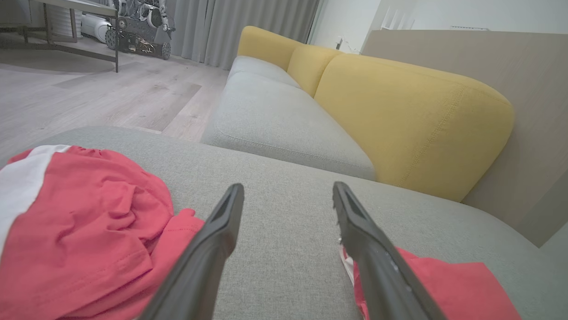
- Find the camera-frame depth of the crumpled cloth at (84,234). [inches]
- 6.5 inches
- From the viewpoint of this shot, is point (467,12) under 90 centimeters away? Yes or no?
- No
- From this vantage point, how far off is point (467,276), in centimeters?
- 25.2 centimeters
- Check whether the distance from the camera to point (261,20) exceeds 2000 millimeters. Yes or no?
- Yes
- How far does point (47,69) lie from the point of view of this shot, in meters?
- 1.478 meters
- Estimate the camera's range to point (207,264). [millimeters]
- 66 millimeters
